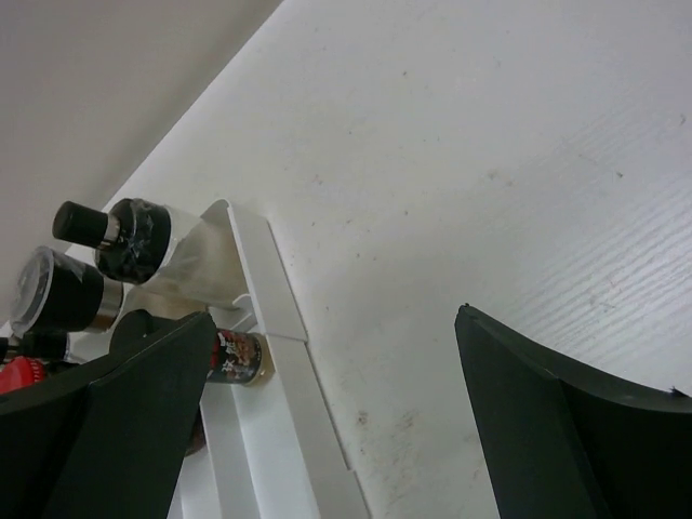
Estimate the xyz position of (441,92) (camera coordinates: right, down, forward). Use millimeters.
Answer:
(66, -121, 299)

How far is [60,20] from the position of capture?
41.8 cm

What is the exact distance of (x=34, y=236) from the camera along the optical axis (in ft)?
2.019

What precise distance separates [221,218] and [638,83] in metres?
0.303

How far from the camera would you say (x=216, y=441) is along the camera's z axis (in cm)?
30.1

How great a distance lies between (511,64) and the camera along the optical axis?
0.896 feet

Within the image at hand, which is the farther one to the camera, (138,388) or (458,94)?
(458,94)

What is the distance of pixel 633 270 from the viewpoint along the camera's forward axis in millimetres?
203

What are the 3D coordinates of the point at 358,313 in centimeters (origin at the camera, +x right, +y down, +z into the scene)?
(0.7, 3.4, 28.9)

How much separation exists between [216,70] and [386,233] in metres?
0.363

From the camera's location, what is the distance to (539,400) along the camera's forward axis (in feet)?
0.277

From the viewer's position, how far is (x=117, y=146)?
0.551 metres

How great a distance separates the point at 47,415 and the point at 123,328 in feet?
0.655

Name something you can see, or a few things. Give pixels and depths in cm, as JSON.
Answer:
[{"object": "shaker", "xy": [141, 244], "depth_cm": 27.2}, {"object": "grey-lidded jar", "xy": [60, 292], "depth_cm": 28.4}, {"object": "vial", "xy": [238, 356], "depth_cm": 28.8}]

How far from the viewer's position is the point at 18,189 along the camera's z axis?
0.546m

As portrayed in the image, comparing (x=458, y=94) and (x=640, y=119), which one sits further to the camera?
(x=458, y=94)

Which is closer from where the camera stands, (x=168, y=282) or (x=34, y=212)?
(x=168, y=282)

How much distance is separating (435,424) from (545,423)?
16.8 centimetres
